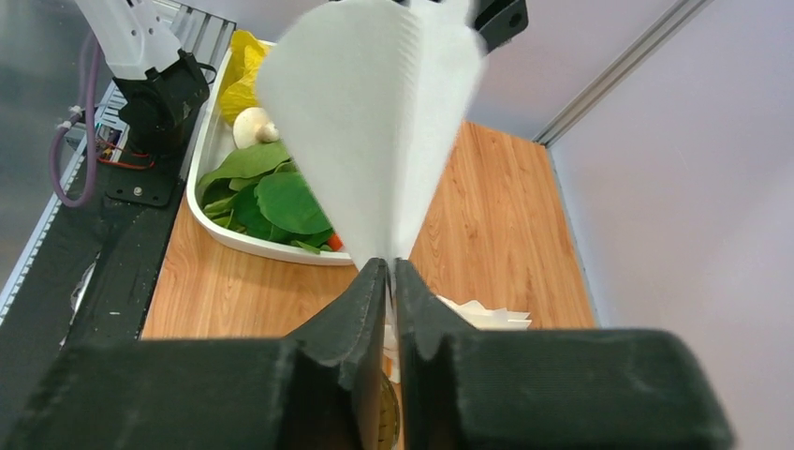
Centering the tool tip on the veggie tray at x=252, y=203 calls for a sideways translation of 16 cm to the left.
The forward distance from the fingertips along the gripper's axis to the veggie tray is 24 cm.
